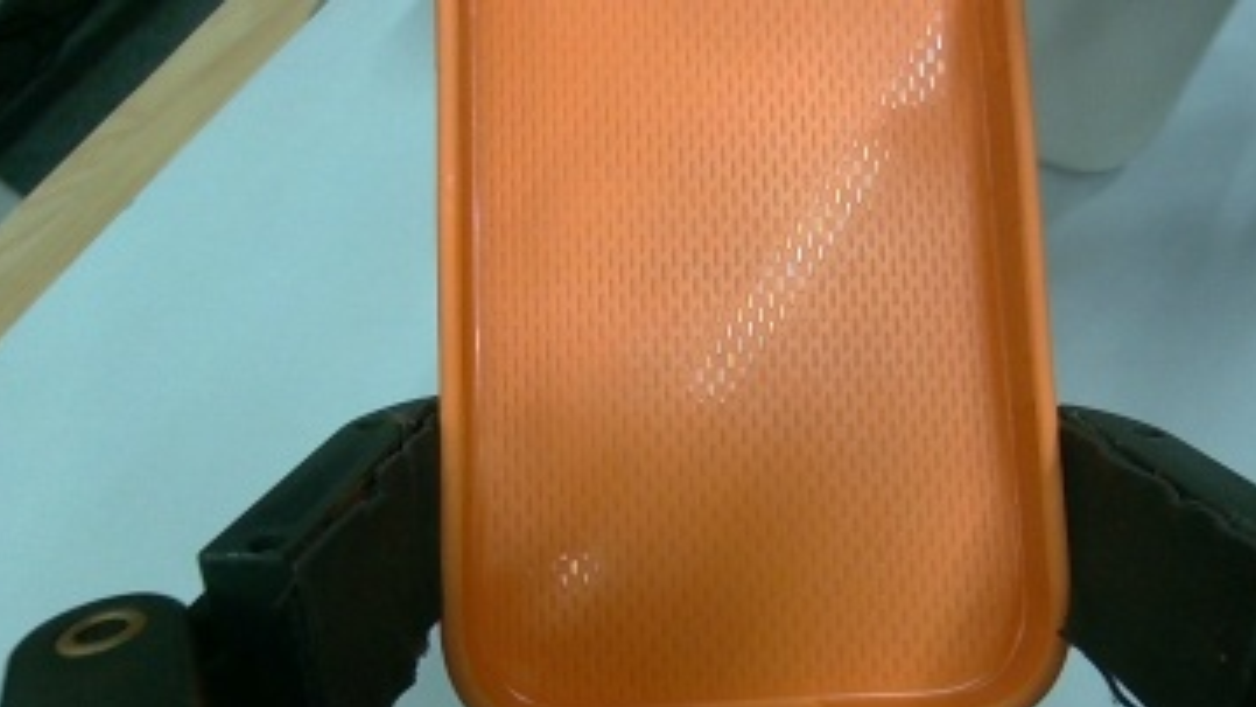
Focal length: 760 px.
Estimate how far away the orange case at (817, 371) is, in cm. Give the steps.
True size ≈ 7.0 cm
Opposite edges: (445, 375), (1047, 369)
Size in the image = √((1047 − 445)² + (375 − 369)²) = 602 px
Distance from the camera = focal length × true size ÷ size in the image = 760 × 7.0 ÷ 602 = 8.8 cm
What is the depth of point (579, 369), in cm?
9.4
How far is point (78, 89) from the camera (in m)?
1.46
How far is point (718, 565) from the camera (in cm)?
9.2
